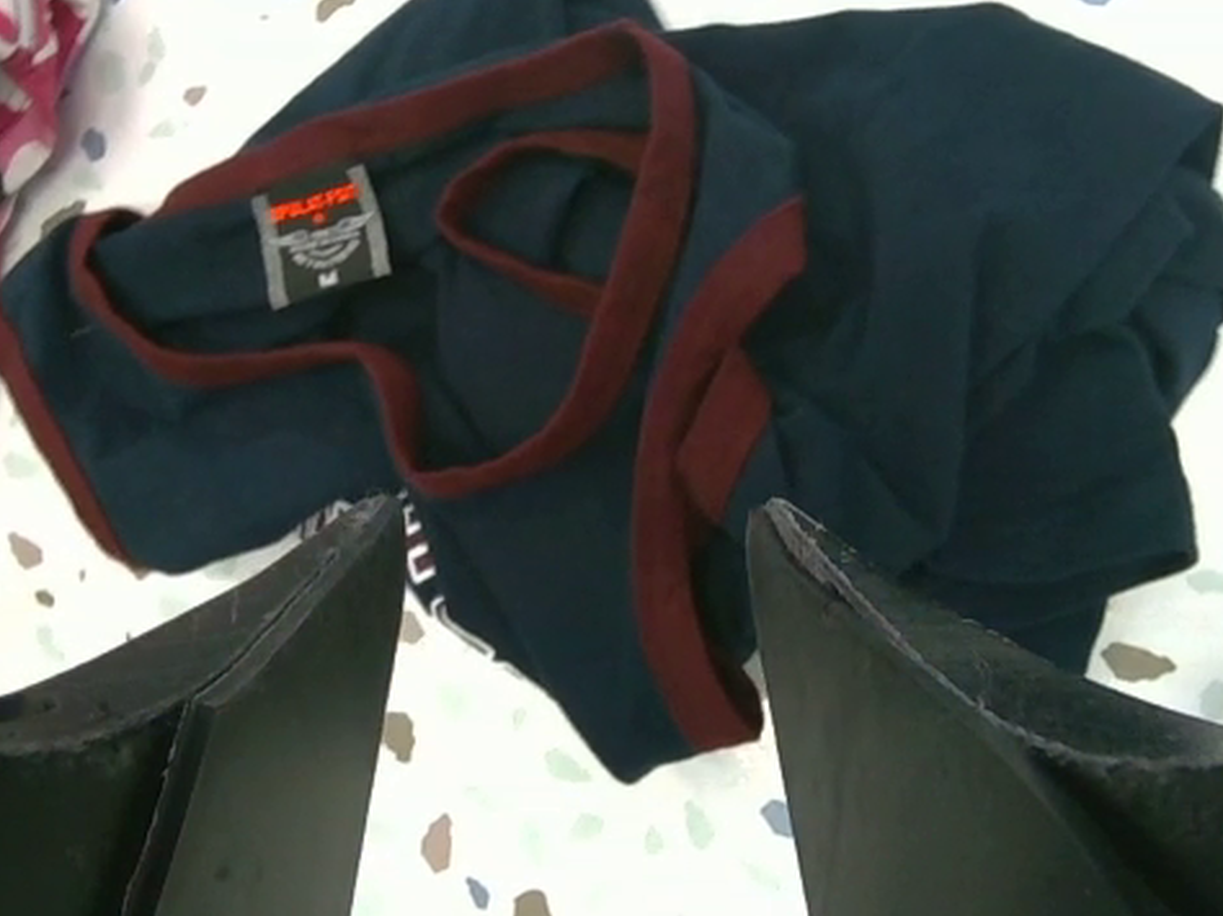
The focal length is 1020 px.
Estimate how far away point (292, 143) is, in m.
0.33
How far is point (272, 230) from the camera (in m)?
0.34
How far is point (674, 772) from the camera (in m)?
0.34
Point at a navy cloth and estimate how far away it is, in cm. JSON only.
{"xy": [896, 269], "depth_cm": 26.0}
